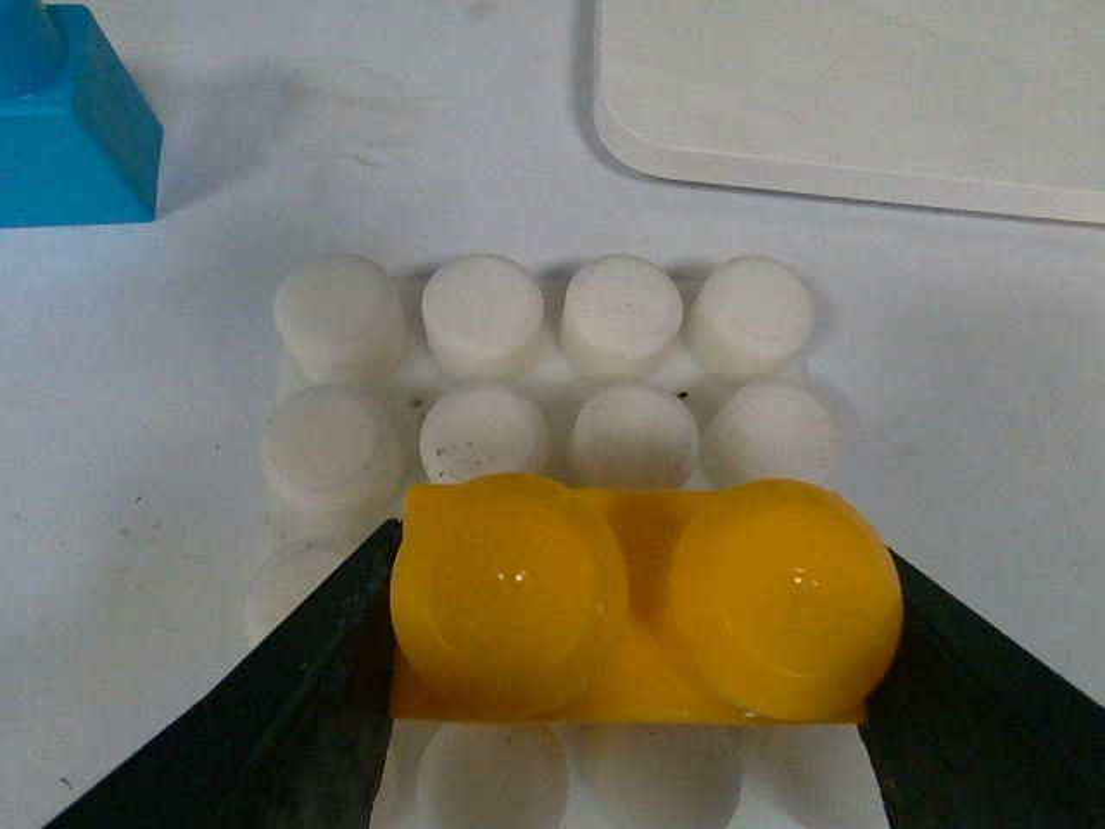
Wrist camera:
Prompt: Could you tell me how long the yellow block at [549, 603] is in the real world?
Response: about 57 millimetres

